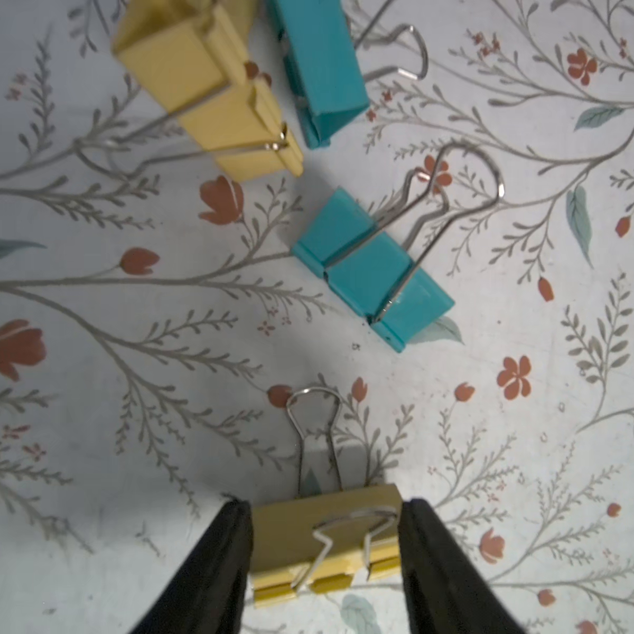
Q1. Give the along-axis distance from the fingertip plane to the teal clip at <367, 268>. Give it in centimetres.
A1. 4.8

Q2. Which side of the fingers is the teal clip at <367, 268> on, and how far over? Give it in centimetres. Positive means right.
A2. 1.5

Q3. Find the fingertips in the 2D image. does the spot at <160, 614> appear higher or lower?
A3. lower

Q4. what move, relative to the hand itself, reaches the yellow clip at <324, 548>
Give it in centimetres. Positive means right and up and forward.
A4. (0.1, -1.2, 0.0)

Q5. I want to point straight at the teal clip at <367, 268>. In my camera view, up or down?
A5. up

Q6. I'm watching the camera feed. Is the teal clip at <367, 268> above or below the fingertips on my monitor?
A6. above

